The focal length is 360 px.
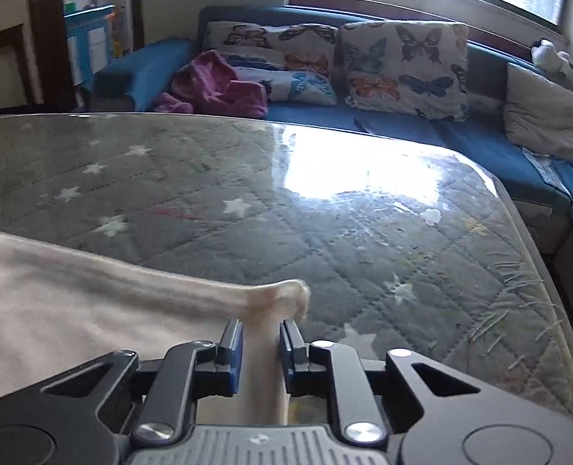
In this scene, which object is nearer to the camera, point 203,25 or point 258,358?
point 258,358

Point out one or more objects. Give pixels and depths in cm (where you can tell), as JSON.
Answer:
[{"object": "blue cabinet", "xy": [90, 39], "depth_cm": 254.8}, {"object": "doorway", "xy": [90, 6]}]

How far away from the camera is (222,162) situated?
0.334m

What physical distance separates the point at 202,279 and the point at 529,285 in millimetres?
251

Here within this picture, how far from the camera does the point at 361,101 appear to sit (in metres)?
1.470

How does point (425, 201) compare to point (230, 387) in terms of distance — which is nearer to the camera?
point (230, 387)

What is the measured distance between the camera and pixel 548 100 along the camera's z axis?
1.378 m

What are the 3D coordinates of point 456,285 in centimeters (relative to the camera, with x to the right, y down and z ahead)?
(12.3, 3.7, 23.4)

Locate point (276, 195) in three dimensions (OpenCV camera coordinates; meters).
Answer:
(-0.008, -0.031, 0.299)

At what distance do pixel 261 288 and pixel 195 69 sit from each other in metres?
1.337

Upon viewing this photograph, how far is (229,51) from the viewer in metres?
1.483

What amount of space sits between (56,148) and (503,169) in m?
1.395

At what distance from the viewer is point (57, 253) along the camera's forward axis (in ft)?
0.705

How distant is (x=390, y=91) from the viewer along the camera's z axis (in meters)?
1.472

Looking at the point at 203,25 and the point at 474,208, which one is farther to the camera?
the point at 203,25

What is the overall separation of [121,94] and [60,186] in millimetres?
936

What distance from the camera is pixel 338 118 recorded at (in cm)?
134.3

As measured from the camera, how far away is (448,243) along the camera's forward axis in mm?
269
